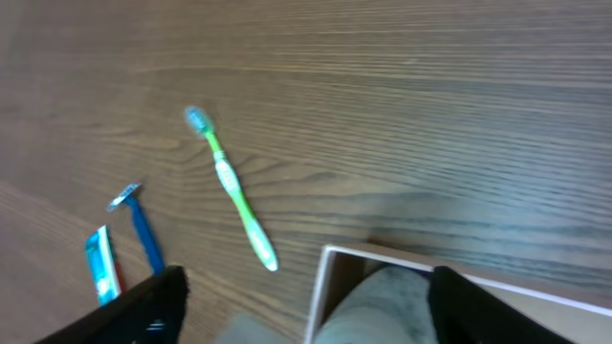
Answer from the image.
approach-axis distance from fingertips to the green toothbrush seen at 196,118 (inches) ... 9.3
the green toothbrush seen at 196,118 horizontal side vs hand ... left
